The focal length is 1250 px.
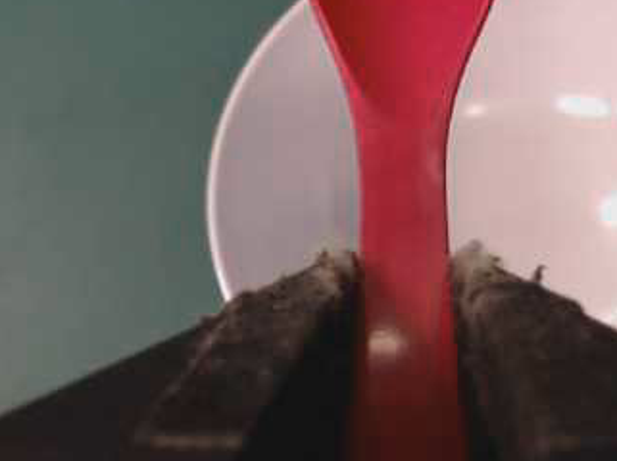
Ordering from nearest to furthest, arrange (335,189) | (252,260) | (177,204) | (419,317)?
(419,317)
(252,260)
(335,189)
(177,204)

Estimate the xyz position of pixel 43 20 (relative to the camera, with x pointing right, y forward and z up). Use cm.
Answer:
(-9.1, 44.1, 7.3)

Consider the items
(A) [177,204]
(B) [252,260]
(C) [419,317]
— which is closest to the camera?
(C) [419,317]

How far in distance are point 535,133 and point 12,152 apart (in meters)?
0.172

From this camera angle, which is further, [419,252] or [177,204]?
[177,204]

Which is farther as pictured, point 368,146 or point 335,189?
point 335,189

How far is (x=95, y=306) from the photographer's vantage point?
0.395 meters

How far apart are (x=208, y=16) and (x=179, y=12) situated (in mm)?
10

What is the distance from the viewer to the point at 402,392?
0.156 meters

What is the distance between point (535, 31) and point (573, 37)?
1.2cm

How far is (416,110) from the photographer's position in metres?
0.167

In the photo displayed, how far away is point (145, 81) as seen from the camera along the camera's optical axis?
1.391 feet

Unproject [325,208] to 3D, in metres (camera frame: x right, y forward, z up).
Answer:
(0.005, 0.357, 0.006)

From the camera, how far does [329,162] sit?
360 mm

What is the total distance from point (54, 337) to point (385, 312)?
25.1 centimetres

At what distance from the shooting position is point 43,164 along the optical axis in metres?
0.419

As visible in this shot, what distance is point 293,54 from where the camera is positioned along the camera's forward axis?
346 mm

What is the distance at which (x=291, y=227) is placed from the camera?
0.344m

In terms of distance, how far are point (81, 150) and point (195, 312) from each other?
71 millimetres

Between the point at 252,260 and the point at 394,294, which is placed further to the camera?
the point at 252,260

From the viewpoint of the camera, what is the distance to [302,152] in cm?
35.2

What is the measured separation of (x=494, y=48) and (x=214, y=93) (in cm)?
9.8

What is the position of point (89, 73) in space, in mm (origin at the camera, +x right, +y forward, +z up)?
(-73, 429, 53)
